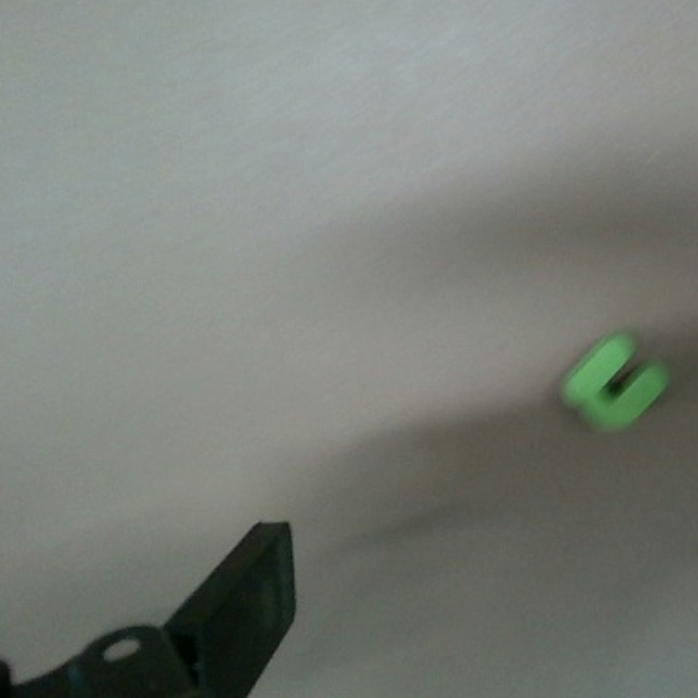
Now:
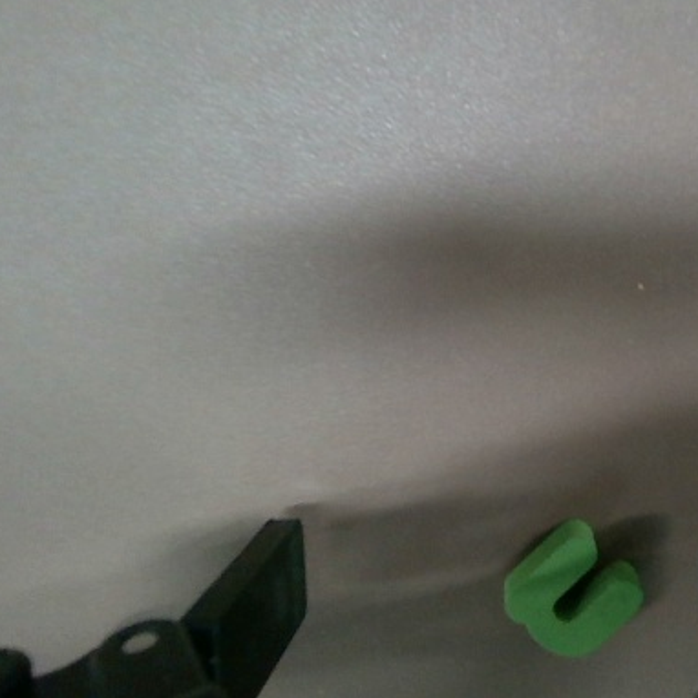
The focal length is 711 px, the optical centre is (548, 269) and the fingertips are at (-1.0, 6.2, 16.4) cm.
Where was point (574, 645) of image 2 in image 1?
[619, 417]
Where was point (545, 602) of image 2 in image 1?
[595, 385]
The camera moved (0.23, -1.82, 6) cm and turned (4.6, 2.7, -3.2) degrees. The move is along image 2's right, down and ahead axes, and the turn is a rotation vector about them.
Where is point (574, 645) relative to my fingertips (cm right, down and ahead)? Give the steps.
Same point in image 1: (619, 417)
Lens distortion: small
Corrected for the turn = (619, 417) rotated by (-4.6, -2.7, 3.2) degrees = (576, 480)
Shift in y = 480 − 645 = -165 px
Pixels from centre = 480 − 269 = 211 px
Depth = (focal length × move down − pixels from centre × move ahead) ÷ shift = (711 × (-1.82) − 211 × 6) ÷ (-165) = (-1294.02 − 1266) ÷ (-165) = -2560.02 ÷ (-165) = 15.5 cm
Right of the camera = (x − centre x) × depth ÷ focal length = (574 − 548) × 15.5 ÷ 711 = 0.6 cm
Down from the camera = (y − centre y) × depth ÷ focal length = (645 − 269) × 15.5 ÷ 711 = 8.2 cm
From the fingertips = (right, down, depth) − fingertips = (0.6, 8.2, 15.5) − (-1.0, 6.2, 16.4) = (1.6, 2.0, -0.9) cm
Between the fingers? no
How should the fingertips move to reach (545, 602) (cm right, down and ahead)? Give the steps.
Same point in image 1: (595, 385)
Lens distortion: small
Corrected for the turn = (595, 385) rotated by (-4.6, -2.7, 3.2) degrees = (554, 446)
Shift in y = 446 − 602 = -156 px
Pixels from centre = 446 − 269 = 177 px
Depth = (focal length × move down − pixels from centre × move ahead) ÷ shift = (711 × (-1.82) − 177 × 6) ÷ (-156) = (-1294.02 − 1062) ÷ (-156) = -2356.02 ÷ (-156) = 15.1 cm
Right of the camera = (x − centre x) × depth ÷ focal length = (545 − 548) × 15.1 ÷ 711 = -0.1 cm
Down from the camera = (y − centre y) × depth ÷ focal length = (602 − 269) × 15.1 ÷ 711 = 7.1 cm
From the fingertips = (right, down, depth) − fingertips = (-0.1, 7.1, 15.1) − (-1.0, 6.2, 16.4) = (0.9, 0.9, -1.3) cm
Between the fingers? yes
